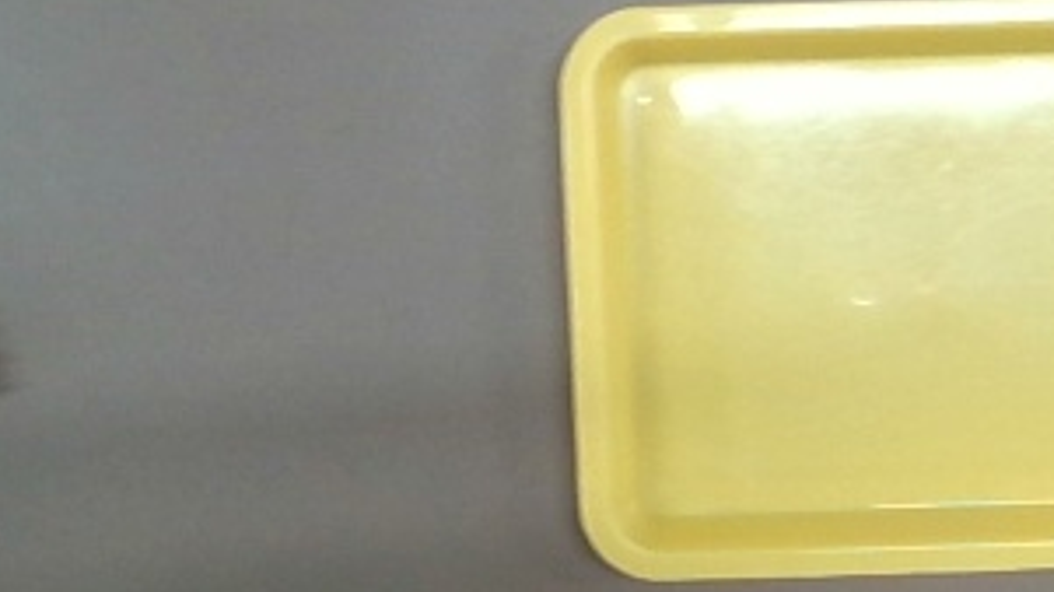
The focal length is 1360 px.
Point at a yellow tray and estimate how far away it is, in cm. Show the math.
Location: (933, 541)
Edge pixels: (927, 2), (945, 572)
Apparent span = √((945 − 927)² + (572 − 2)²) = 570 px
True span ≈ 26.2 cm
Depth = focal length × true span ÷ apparent span = 1360 × 26.2 ÷ 570 = 62.5 cm
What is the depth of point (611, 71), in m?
0.617
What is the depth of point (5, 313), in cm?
64.7
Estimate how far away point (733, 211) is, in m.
0.641
